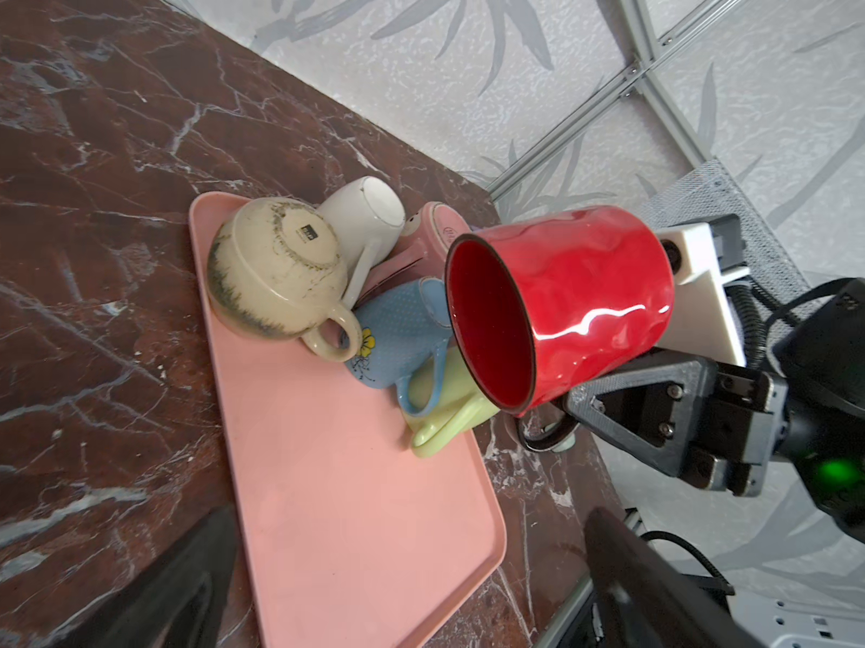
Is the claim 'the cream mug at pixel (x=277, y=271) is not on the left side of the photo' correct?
no
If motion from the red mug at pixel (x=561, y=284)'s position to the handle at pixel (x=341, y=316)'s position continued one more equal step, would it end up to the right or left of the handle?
left
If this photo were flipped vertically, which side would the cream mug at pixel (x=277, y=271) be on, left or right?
left
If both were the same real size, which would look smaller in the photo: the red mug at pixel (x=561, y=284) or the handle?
the handle
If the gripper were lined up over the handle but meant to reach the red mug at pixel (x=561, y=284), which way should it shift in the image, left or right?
right
